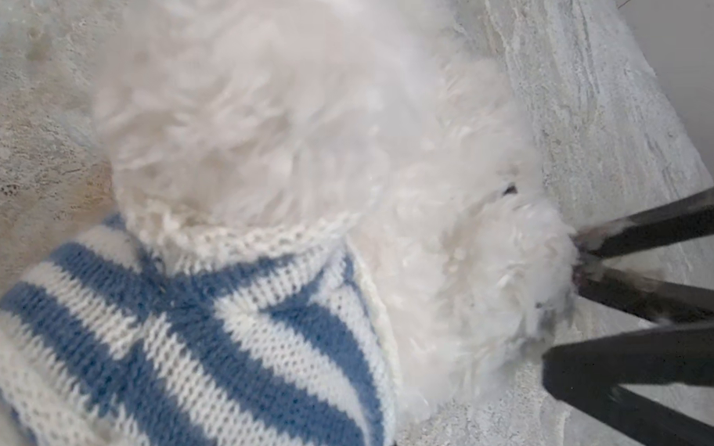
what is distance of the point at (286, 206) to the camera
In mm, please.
It's about 102 millimeters away.

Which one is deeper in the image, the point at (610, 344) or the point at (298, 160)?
The point at (610, 344) sits farther back.

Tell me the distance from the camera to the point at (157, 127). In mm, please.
Estimated at 94 millimeters.

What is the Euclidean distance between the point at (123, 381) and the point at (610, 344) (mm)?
122 millimeters

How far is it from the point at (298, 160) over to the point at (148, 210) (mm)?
Around 30 millimeters, point to point.

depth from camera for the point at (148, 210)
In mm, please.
94 millimeters from the camera.

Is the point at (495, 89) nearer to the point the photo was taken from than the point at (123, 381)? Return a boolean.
False

